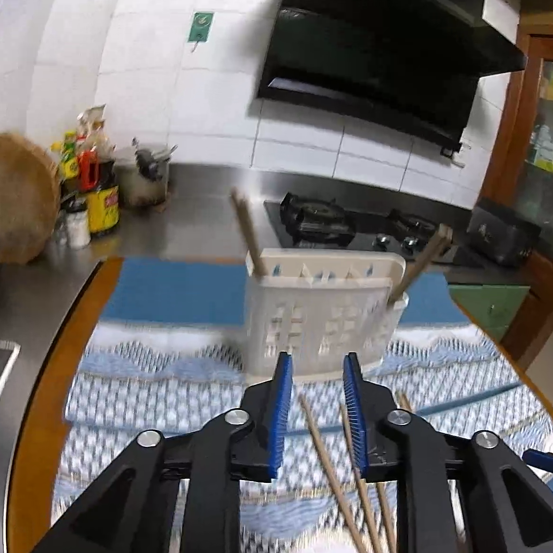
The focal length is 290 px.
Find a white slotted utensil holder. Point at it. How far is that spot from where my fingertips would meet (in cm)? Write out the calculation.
Where the fingertips would meet: at (317, 364), depth ≈ 13.1 cm
White slotted utensil holder: at (321, 310), depth ≈ 29.5 cm
Forward = object depth - fingertip depth = 29.5 - 13.1 = 16.4 cm
Right of the fingertips ≈ 0.4 cm
Down from the fingertips ≈ -1.2 cm
Straight-line distance = √(forward² + right² + down²) = √(16.4² + 0.4² + (-1.2)²) = 16.4 cm
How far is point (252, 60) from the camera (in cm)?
77.8
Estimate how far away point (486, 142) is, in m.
1.200
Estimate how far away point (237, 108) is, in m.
0.869
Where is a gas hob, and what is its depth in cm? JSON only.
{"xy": [352, 220], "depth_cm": 91.1}
